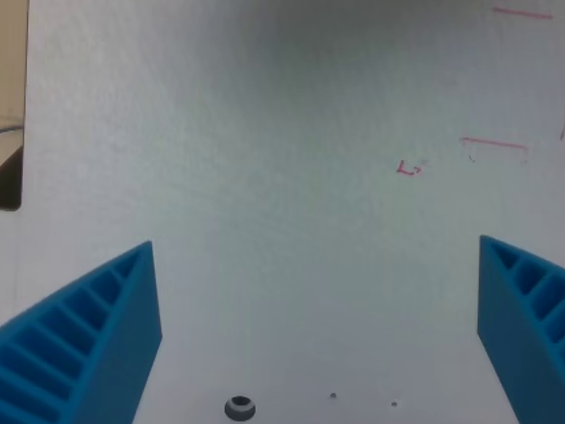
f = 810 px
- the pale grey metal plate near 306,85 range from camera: 15.4in
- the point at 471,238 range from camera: 16.6in
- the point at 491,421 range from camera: 18.3in
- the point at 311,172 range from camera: 16.1in
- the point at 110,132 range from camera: 15.9in
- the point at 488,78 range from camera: 15.3in
